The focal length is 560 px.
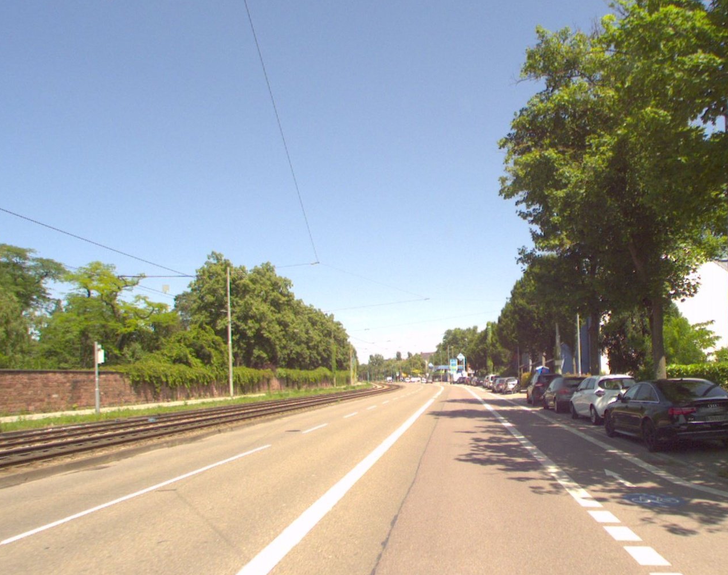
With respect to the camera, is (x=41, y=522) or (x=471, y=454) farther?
(x=471, y=454)

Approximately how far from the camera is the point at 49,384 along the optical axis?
29.9m

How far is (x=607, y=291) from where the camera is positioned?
1874 cm

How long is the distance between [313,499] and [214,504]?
1.26 metres

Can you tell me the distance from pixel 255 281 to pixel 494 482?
65160 millimetres

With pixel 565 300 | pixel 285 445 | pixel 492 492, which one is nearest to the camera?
pixel 492 492

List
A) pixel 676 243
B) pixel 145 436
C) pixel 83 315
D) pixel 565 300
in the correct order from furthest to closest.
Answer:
pixel 83 315 → pixel 565 300 → pixel 145 436 → pixel 676 243

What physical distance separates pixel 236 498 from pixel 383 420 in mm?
13174

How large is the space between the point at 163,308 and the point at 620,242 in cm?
5199

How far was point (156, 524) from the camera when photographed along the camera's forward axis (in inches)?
246

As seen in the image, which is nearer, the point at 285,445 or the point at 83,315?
the point at 285,445

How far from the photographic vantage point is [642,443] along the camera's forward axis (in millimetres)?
11618

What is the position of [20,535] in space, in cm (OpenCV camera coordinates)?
(-355, 260, 614)

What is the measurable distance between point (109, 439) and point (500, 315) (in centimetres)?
6442

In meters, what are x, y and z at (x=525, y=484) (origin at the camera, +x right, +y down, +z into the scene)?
(2.32, 2.77, 7.42)

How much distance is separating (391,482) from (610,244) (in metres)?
13.3

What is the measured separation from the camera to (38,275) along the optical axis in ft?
272

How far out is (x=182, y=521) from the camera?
6.30 m

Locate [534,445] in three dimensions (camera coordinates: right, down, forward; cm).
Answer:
(392, 353, 1196)

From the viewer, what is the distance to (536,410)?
24.7 metres

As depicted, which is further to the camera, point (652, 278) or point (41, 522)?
point (652, 278)

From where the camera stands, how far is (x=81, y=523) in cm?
661

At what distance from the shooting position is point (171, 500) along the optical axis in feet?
24.7
